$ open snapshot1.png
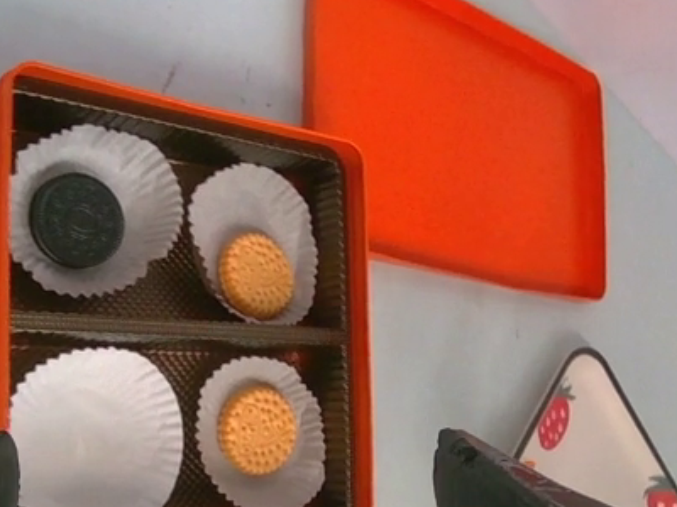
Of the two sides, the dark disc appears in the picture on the left.
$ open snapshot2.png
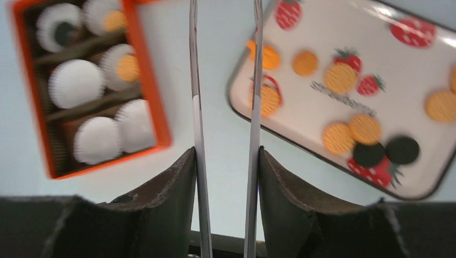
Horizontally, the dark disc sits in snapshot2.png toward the right.
